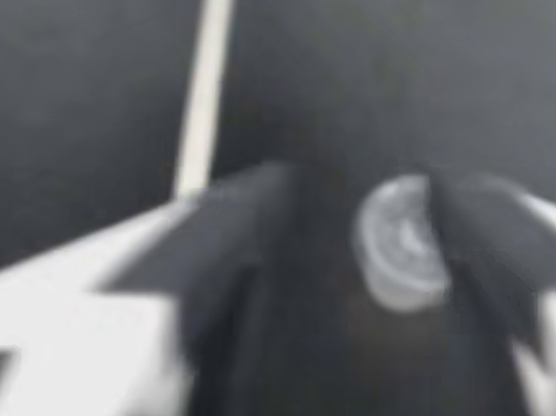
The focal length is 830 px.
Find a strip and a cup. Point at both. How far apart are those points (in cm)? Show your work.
Strip: pixel (205, 73), depth ≈ 32.0 cm
Cup: pixel (401, 241), depth ≈ 27.4 cm
Gap across the image ≈ 9.4 cm
Depth gap = 32.0 - 27.4 = 4.6 cm
Total distance = sqrt(gap across the image^2 + depth gap^2) = sqrt(9.4^2 + 4.6^2) = 10.5 cm
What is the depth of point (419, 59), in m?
0.347
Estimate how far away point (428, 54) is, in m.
0.349
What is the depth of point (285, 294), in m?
0.278
